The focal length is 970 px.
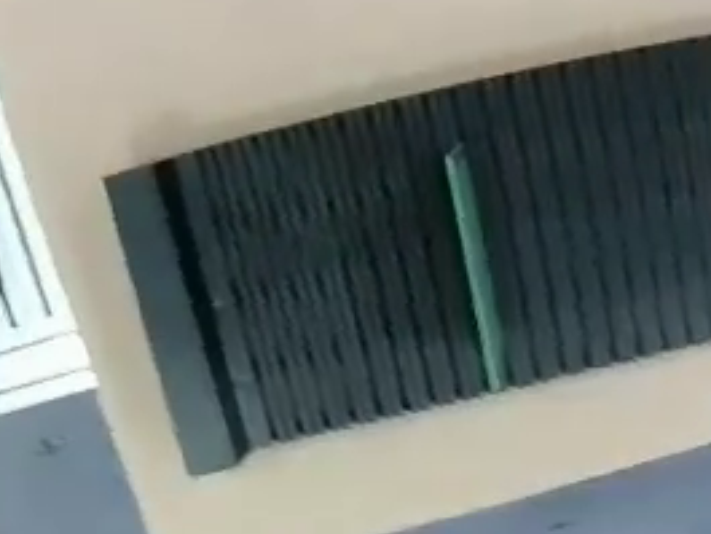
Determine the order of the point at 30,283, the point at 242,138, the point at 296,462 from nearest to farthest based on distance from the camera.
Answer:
the point at 242,138 < the point at 296,462 < the point at 30,283

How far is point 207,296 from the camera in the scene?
533mm

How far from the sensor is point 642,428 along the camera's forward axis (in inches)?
22.88

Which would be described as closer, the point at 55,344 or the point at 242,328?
the point at 242,328

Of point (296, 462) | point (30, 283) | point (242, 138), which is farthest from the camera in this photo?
point (30, 283)

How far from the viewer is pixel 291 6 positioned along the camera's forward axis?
21.01 inches

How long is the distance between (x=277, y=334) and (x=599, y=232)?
0.634ft

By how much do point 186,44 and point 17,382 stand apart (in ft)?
1.043

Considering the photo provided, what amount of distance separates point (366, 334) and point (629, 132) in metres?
0.190

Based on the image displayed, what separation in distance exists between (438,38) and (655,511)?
126.0 cm

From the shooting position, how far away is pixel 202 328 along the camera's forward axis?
1.714 ft

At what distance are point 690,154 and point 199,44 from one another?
11.33 inches

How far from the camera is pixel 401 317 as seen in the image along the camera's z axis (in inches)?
21.39

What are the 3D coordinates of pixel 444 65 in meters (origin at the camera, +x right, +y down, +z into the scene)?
(0.051, -0.116, 0.543)

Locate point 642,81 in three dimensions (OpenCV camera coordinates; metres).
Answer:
(0.163, -0.107, 0.525)

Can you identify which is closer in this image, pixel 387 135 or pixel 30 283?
pixel 387 135

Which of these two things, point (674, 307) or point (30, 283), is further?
point (30, 283)

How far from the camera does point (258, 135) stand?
52.3 cm

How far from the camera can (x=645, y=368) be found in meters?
0.572

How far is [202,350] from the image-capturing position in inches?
20.42

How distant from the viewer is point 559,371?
55.3 centimetres

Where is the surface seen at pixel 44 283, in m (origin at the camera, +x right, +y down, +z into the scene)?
(-0.231, 0.009, 0.688)

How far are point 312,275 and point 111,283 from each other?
0.122 m
